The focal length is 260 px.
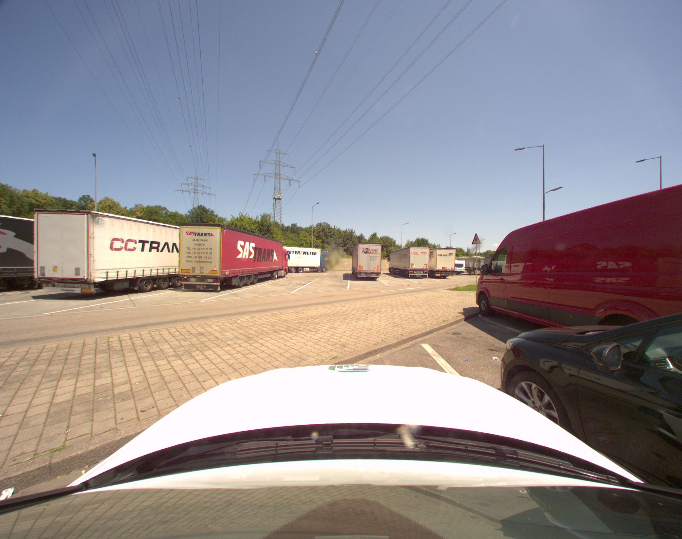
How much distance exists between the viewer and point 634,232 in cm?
355

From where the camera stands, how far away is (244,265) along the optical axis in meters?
18.4

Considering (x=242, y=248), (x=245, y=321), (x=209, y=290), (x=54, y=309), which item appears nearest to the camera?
(x=245, y=321)

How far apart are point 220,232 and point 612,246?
16.0 metres

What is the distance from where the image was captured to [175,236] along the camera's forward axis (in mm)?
16834

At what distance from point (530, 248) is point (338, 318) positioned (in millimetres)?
4933

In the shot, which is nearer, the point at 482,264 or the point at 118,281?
the point at 482,264

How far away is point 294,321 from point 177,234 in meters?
12.1

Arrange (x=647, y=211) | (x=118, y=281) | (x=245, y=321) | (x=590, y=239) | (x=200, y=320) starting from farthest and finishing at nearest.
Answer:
(x=118, y=281) > (x=200, y=320) > (x=245, y=321) > (x=590, y=239) > (x=647, y=211)

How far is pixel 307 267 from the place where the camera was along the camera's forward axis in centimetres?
4307

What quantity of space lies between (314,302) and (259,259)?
482 inches

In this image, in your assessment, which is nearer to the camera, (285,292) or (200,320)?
(200,320)

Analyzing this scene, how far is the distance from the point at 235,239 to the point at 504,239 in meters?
15.3

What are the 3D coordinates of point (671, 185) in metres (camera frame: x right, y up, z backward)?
(4.04, 1.00, -3.17)

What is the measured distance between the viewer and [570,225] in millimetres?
4743

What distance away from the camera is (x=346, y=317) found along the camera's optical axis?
7.21m

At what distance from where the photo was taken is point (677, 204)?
122 inches

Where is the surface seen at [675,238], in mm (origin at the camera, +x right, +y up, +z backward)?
(3982, 348, -3079)

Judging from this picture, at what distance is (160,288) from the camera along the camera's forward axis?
15721 mm

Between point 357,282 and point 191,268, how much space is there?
14.5 m

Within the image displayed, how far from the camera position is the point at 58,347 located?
442 cm

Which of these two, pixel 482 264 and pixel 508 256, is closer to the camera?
pixel 508 256

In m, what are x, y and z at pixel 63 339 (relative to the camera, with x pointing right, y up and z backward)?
(-5.92, -1.49, -5.35)
